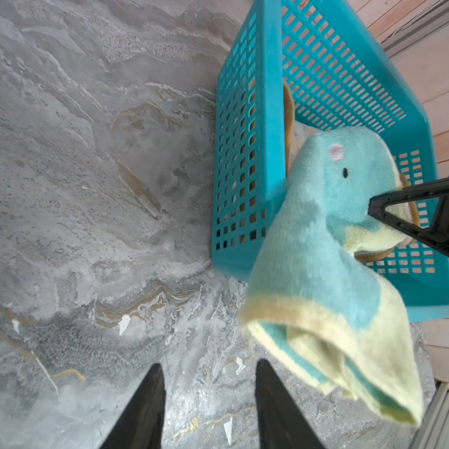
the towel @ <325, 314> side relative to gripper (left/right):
right
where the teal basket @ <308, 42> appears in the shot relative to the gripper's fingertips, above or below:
above
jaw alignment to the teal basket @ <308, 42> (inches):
4.0 right, 5.2 up
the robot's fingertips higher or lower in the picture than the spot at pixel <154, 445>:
higher
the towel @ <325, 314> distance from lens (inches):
4.7
